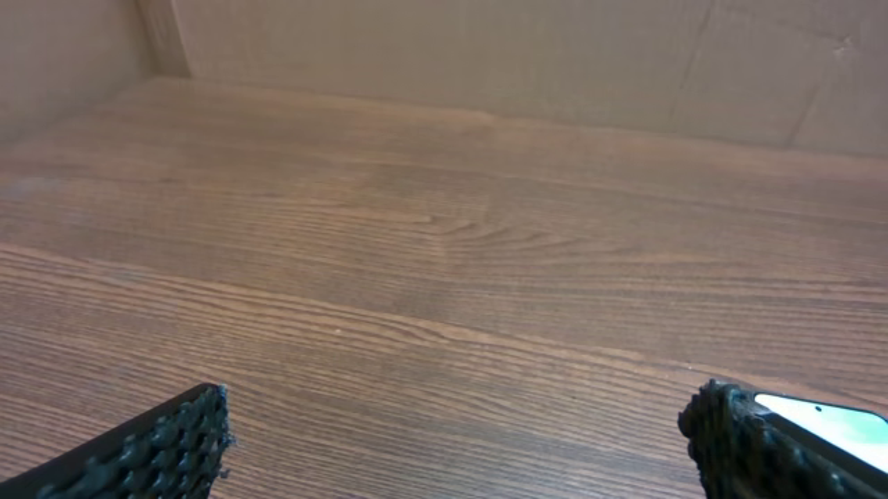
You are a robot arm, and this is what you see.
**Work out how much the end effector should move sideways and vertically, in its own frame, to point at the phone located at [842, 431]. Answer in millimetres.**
223 mm to the right, 129 mm down.

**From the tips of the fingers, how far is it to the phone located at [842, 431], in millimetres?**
279 mm.

